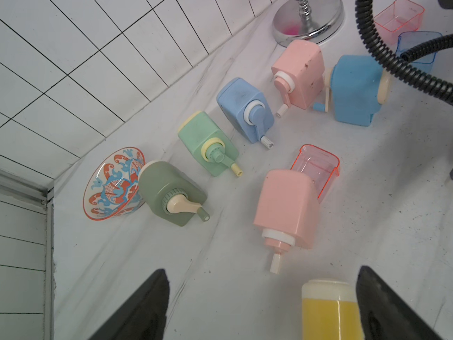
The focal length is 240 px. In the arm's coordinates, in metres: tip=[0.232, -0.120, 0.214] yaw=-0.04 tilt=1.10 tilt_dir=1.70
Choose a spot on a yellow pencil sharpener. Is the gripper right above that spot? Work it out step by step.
Yellow pencil sharpener: at (331, 319)
Where the gripper would land: (303, 297)
Gap right in the image ≈ 0.020 m
Gap up in the image ≈ -0.014 m
Image right, in the arm's axes = (cos(yaw), sin(yaw)) = (cos(-0.04), sin(-0.04)) = (0.999, -0.040)
Image up, in the arm's axes = (-sin(yaw), cos(yaw)) = (0.040, 0.999)
Move = gap right × image right + gap up × image up = 0.020 × (0.999, -0.040) + (-0.014) × (0.040, 0.999) = (0.019, -0.015) m
New position = tip + move = (0.232, -0.120) + (0.019, -0.015) = (0.251, -0.135) m
Length of the move = √(0.019² + (-0.015)²) = 0.024 m
Lined up (within 0.02 m)? 0.024 ≥ 0.02, so no
